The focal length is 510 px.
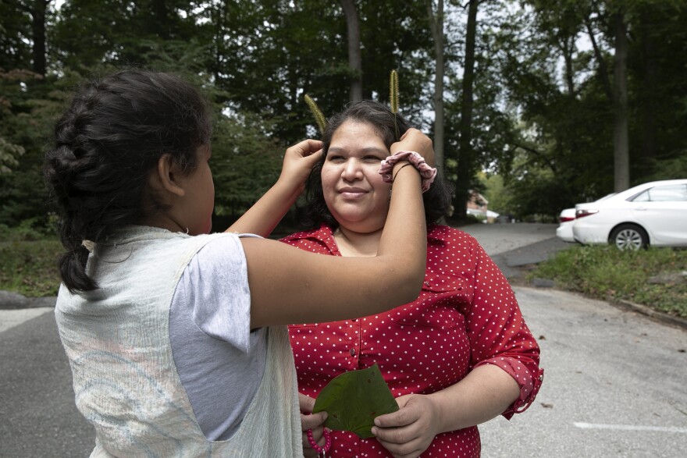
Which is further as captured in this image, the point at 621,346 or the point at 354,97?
the point at 354,97

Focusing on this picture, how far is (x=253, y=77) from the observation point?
19.0m

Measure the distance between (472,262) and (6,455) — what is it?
11.1 feet

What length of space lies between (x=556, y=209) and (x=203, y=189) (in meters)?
25.8

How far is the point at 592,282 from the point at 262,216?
8.13 m

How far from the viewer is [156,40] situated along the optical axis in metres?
15.2

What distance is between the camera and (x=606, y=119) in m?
18.0

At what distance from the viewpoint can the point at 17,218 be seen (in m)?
12.7

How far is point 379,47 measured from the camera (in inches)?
844

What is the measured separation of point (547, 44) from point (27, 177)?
1890 centimetres

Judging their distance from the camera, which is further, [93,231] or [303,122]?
[303,122]

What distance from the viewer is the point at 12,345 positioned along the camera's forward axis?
201 inches

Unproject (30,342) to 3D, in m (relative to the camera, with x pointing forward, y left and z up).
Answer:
(5.23, 3.22, -1.17)

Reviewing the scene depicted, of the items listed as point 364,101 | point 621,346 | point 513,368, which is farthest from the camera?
point 621,346

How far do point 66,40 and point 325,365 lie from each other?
1911 cm

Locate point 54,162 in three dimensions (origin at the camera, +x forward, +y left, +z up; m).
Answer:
(0.95, 0.54, 0.12)

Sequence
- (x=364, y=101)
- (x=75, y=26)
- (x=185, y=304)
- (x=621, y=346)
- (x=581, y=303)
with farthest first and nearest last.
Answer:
(x=75, y=26)
(x=581, y=303)
(x=621, y=346)
(x=364, y=101)
(x=185, y=304)

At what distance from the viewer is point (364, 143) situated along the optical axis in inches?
64.1

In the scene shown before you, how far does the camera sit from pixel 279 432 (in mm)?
1057

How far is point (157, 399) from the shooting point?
916 millimetres

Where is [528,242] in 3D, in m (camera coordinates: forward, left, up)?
(14.10, -5.14, -0.37)

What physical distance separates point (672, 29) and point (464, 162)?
878 cm

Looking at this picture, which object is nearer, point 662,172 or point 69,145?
point 69,145
